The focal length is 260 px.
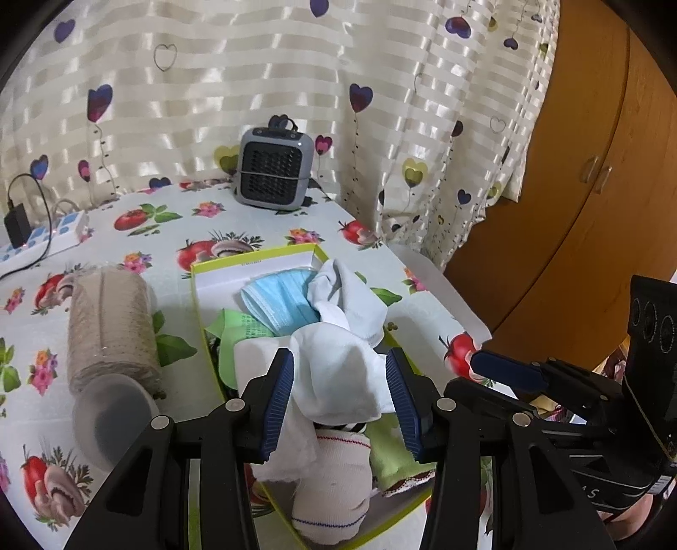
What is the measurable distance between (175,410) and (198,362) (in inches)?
1.97

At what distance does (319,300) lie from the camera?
0.704ft

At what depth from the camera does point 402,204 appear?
2.068 ft

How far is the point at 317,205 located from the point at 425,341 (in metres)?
0.31

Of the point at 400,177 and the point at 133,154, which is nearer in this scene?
the point at 133,154

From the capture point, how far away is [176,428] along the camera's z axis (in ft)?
0.21

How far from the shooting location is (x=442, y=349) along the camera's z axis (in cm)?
27.6

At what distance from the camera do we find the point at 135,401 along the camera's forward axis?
0.367 ft

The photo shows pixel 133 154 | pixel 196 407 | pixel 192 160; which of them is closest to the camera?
pixel 196 407

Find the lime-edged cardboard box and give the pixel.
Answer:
(199, 304)

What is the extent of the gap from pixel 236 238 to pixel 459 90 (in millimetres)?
608

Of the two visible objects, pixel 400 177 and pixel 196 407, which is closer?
pixel 196 407

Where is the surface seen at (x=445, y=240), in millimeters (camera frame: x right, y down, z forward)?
(380, -166, 856)

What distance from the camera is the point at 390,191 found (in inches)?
22.39

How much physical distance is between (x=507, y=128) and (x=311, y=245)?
26.65 inches

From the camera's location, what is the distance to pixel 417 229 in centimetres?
91.7

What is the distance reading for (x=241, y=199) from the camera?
396mm

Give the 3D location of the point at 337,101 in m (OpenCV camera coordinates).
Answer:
(0.000, -0.394, 0.450)
